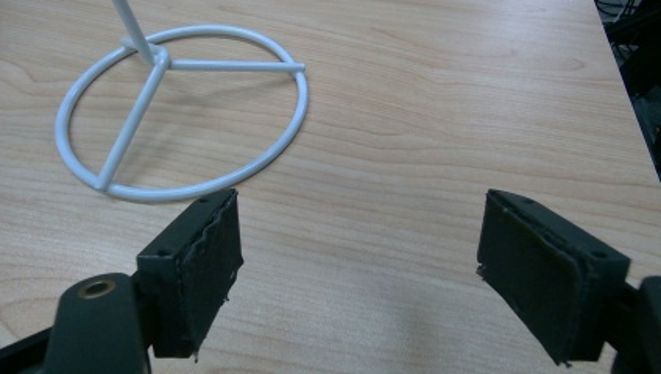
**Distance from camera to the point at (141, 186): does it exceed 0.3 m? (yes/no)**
No

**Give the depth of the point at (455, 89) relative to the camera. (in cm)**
In camera coordinates, the point at (455, 89) has a depth of 20.1 cm.

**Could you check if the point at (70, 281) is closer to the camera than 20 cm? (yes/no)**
Yes

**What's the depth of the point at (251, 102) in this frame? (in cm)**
The camera is separated from the point at (251, 102) by 19.3 cm.

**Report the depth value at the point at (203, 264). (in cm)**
In this image, the depth of the point at (203, 264) is roughly 7.3 cm.

